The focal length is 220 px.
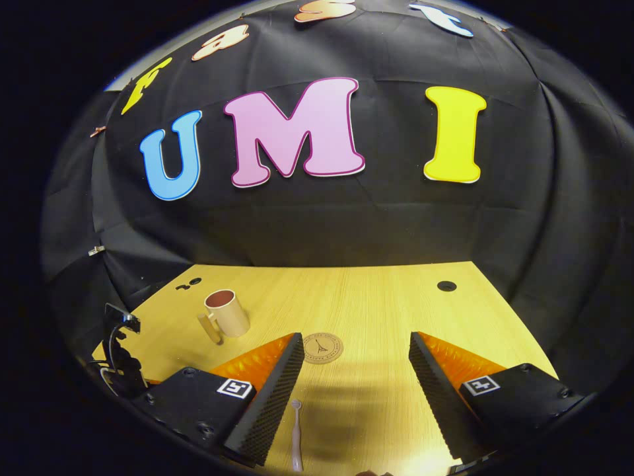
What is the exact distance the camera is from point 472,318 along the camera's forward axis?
327mm

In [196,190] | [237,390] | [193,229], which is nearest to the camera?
[237,390]

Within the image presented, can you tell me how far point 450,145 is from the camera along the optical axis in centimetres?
40.9

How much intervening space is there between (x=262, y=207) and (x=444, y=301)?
545 millimetres

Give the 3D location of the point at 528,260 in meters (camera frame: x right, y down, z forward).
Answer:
(0.668, 0.078, 0.420)

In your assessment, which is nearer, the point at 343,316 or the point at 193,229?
the point at 343,316

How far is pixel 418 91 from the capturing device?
36.3 cm

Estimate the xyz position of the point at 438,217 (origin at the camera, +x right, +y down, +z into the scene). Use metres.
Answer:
(0.327, -0.065, 0.507)

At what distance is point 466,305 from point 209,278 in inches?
30.29

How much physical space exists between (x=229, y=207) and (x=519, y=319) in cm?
82.8

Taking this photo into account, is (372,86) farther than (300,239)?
No

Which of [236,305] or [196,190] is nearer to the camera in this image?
[236,305]

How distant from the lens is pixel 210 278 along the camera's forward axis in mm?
659

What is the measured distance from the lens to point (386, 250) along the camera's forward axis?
0.59 m

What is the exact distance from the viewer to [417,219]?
1.711 ft

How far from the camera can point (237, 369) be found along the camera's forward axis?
0.09 metres

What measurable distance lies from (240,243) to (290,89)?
1.761 feet

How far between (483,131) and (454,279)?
47.8 cm

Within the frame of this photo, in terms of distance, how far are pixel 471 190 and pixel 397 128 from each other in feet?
0.89

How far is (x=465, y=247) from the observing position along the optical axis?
0.53 meters

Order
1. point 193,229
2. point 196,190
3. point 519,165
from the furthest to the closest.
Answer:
point 193,229 → point 196,190 → point 519,165

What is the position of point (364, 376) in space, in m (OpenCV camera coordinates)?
(0.066, 0.250, 0.266)

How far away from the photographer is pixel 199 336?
15.24 inches
